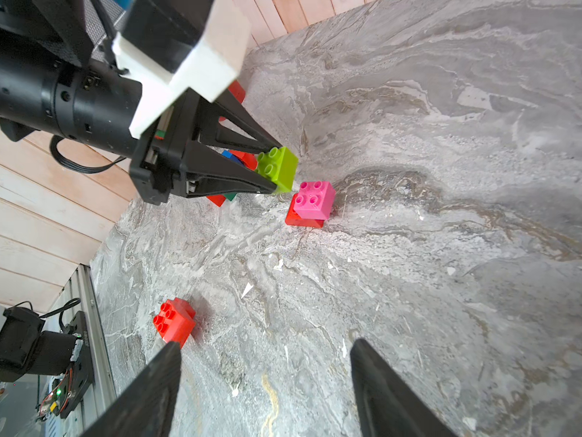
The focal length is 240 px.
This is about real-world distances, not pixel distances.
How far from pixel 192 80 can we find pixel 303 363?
0.218m

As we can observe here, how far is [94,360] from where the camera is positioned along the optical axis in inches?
14.79

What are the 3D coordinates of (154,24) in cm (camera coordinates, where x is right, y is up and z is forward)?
(-5.1, 6.7, 8.5)

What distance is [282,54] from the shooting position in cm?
54.1

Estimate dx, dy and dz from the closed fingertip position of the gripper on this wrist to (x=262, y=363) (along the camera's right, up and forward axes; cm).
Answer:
(-2.1, -8.3, 14.3)

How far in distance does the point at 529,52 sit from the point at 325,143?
0.659 feet

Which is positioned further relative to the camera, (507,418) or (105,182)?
(105,182)

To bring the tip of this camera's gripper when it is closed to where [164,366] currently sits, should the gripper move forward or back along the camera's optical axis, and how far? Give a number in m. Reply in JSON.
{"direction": "back", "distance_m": 0.018}

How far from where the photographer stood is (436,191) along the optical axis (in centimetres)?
23.0

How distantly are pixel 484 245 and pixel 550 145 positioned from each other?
8.8cm

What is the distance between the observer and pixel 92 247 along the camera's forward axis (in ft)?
2.089

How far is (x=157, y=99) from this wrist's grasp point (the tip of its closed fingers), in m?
0.122

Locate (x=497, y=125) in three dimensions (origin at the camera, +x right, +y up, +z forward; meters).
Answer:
(0.178, 0.076, 0.230)

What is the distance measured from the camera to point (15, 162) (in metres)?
0.496

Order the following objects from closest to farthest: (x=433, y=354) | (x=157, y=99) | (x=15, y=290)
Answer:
(x=157, y=99), (x=433, y=354), (x=15, y=290)

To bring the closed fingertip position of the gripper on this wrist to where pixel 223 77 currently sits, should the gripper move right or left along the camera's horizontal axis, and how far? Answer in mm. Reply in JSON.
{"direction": "left", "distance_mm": 20}

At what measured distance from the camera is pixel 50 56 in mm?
137

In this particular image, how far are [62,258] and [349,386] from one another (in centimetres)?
77.3

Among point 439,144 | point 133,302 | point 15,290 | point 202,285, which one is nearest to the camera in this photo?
point 439,144

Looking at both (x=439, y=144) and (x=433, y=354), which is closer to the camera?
(x=433, y=354)

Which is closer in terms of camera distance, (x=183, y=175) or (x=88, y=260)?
(x=183, y=175)

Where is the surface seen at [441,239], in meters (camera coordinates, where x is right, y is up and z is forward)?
(0.120, -0.016, 0.211)

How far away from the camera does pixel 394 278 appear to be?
0.705ft

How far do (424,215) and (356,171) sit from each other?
0.286ft

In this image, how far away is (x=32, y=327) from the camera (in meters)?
0.350

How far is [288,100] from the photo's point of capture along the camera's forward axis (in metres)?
0.437

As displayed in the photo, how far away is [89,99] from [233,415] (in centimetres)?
27.1
